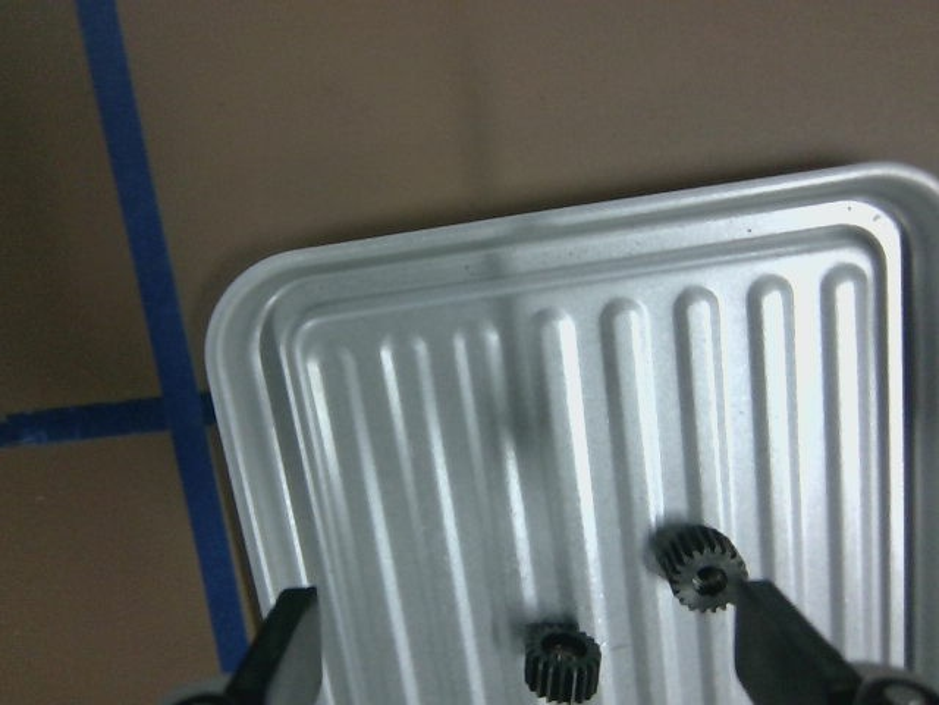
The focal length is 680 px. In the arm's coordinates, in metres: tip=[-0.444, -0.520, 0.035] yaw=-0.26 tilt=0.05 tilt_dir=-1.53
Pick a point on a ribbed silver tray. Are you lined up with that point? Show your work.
Ribbed silver tray: pixel (467, 411)
Going straight down, the gripper lands at: (511, 530)
Gap right in the picture ≈ -0.012 m
Gap up in the picture ≈ 0.036 m
Picture right, in the arm's axes = (cos(yaw), sin(yaw)) = (cos(-0.26), sin(-0.26)) = (0.966, -0.257)
Picture up, in the arm's axes = (-sin(yaw), cos(yaw)) = (0.257, 0.966)
Move = gap right · picture right + gap up · picture up = -0.012 · (0.966, -0.257) + 0.036 · (0.257, 0.966) = (-0.002, 0.038) m
Goal = tip + move = (-0.444, -0.520) + (-0.002, 0.038) = (-0.446, -0.482) m
Distance to move = √((-0.002)² + 0.038²) = 0.038 m
Lined up (within 0.02 m)? 0.038 ≥ 0.02, so no
